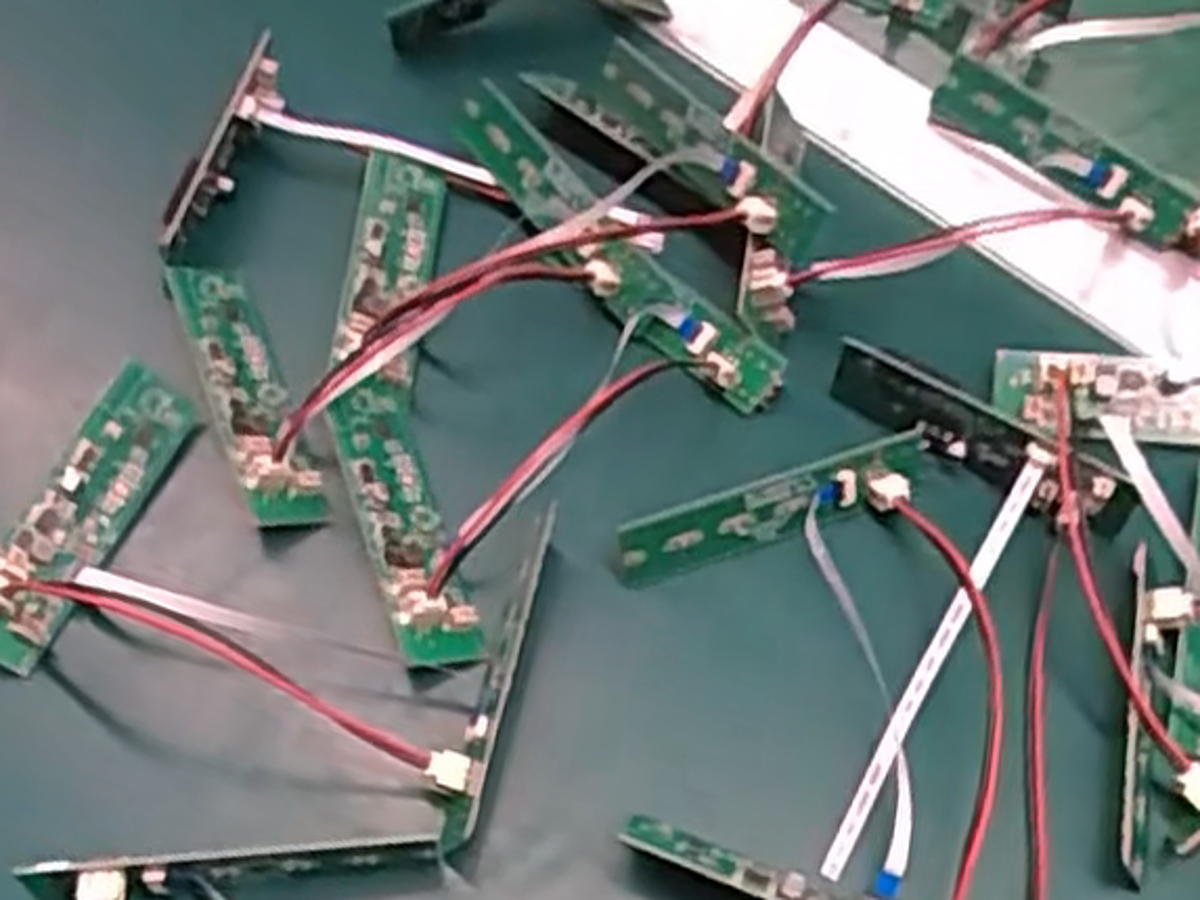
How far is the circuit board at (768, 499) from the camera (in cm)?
35.1
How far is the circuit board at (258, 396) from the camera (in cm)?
36.6
